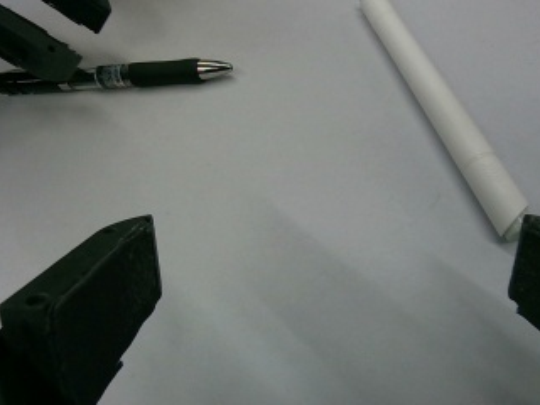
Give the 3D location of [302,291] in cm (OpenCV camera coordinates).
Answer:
(1.2, 3.1, 12.6)

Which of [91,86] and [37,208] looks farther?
[91,86]

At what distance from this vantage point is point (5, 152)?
198mm

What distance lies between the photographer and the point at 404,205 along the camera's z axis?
0.436ft

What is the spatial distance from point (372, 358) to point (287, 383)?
0.089 ft

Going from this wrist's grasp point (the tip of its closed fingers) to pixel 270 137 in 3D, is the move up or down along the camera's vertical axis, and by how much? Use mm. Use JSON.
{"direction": "up", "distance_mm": 35}

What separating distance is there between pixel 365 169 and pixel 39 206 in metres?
0.146

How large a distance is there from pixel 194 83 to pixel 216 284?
109 millimetres

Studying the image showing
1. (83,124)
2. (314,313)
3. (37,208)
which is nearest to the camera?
(314,313)

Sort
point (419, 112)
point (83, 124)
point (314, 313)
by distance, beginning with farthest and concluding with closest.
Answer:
point (83, 124), point (419, 112), point (314, 313)

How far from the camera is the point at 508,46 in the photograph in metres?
0.158

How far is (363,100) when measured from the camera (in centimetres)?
16.2

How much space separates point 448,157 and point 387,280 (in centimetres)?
5.6

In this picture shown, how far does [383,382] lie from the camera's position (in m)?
0.107

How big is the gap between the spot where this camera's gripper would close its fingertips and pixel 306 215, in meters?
0.029

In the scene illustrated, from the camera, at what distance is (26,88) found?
21.1 centimetres

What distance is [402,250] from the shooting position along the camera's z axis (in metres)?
0.125

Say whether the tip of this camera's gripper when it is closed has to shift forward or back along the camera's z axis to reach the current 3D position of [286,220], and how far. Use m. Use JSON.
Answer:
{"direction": "forward", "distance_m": 0.030}

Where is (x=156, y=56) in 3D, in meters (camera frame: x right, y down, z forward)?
(-0.063, -0.082, 0.211)

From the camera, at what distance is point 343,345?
0.377 feet

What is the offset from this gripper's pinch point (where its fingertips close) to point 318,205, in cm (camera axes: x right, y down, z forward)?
(0.1, -0.5, 3.0)

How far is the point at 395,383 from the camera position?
106 mm

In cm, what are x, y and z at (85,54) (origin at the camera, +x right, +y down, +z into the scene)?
(-11.0, -8.8, 22.7)

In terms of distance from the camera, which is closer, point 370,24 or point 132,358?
point 132,358

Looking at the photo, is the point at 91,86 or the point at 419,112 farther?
the point at 91,86

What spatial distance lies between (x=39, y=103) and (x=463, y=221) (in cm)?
22.3

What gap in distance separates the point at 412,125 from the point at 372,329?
85 mm
